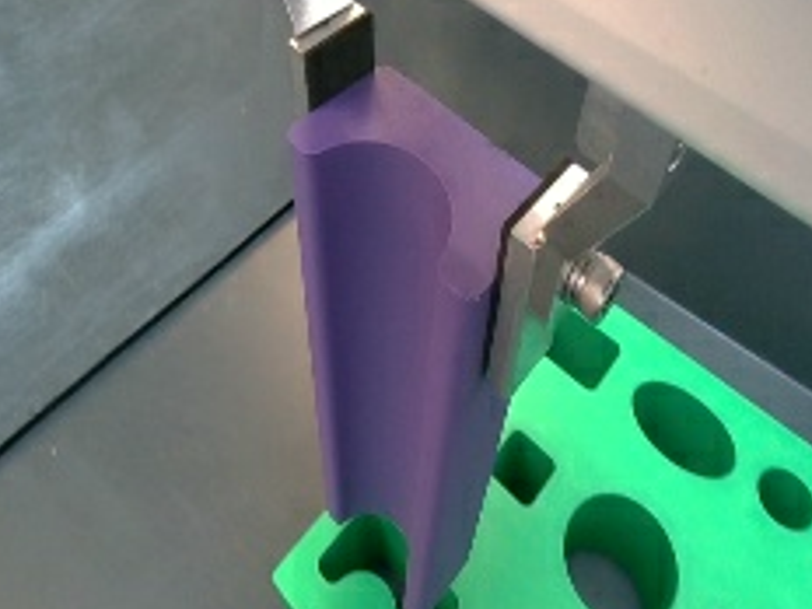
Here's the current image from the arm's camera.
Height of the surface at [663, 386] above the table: 4.6 cm
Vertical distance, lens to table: 29.7 cm
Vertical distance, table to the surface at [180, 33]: 9.2 cm
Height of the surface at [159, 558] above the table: 0.0 cm
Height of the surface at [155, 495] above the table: 0.0 cm
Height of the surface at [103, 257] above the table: 3.6 cm
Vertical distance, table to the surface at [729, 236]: 5.0 cm
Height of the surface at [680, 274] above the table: 1.7 cm
